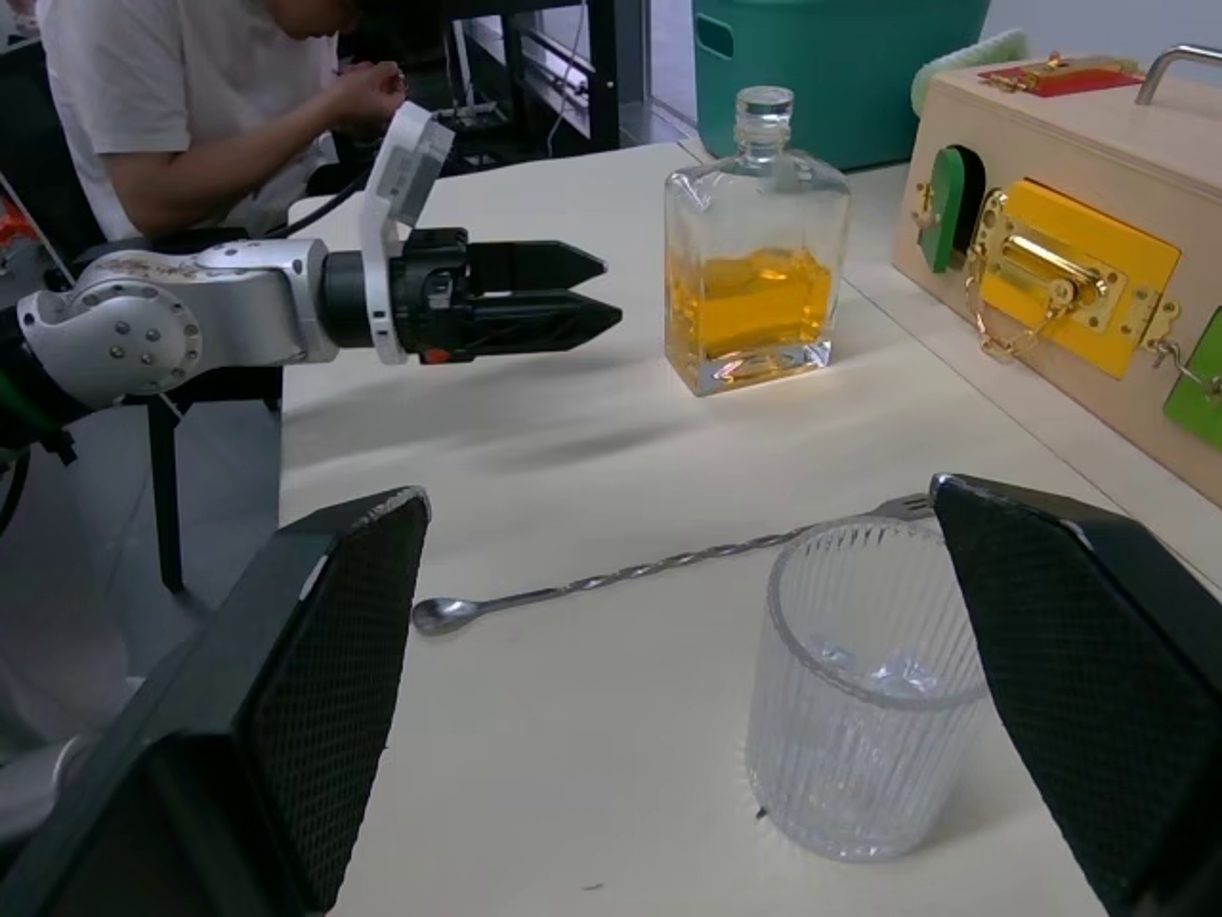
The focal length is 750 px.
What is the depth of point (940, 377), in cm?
44.8
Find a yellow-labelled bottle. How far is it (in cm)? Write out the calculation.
Location: (757, 220)
Edges: (758, 88), (758, 381)
Apparent size = 381 − 88 = 293 px
Real size ≈ 15.7 cm
Depth = focal length × real size ÷ apparent size = 750 × 15.7 ÷ 293 = 40.2 cm
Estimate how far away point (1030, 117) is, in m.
0.416
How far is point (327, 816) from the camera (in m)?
0.068
